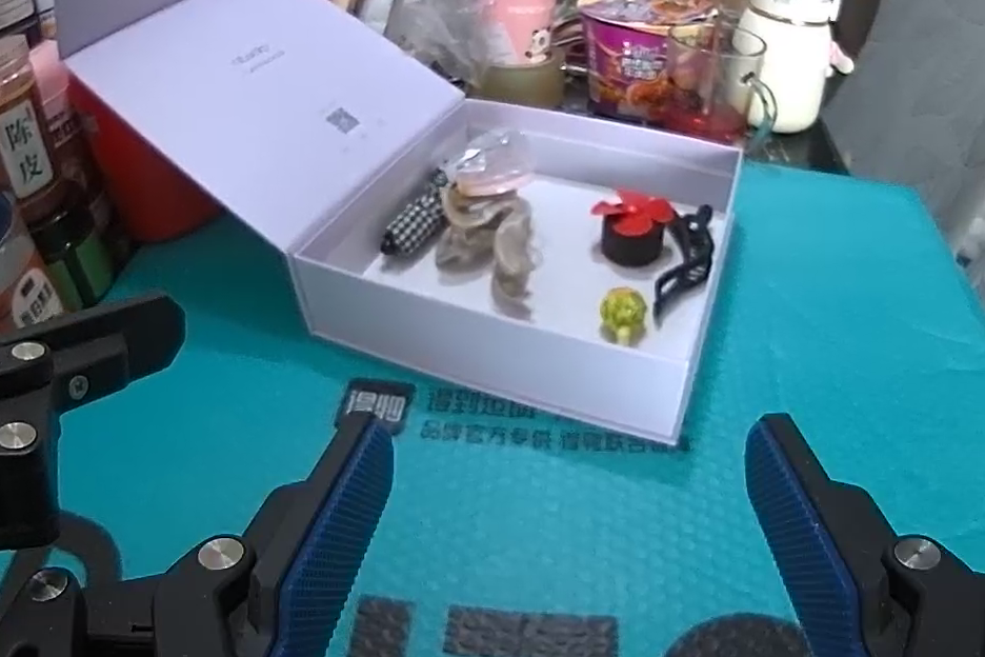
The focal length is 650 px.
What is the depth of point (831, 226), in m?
0.463
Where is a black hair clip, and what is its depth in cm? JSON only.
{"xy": [690, 231], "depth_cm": 42.9}
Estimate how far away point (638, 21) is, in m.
0.571
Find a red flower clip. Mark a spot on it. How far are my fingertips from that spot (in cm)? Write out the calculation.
Where the fingertips would meet: at (575, 427), depth ≈ 12.9 cm
Red flower clip: at (632, 212), depth ≈ 42.3 cm
Forward = object depth − fingertip depth = 42.3 − 12.9 = 29.4 cm
Right of the fingertips ≈ 4.0 cm
Down from the fingertips ≈ -6.0 cm
Total distance = √(forward² + right² + down²) = √(29.4² + 4.0² + (-6.0)²) = 30.3 cm
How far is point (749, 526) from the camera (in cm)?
27.5
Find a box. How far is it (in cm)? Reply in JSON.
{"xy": [299, 117], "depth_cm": 39.4}
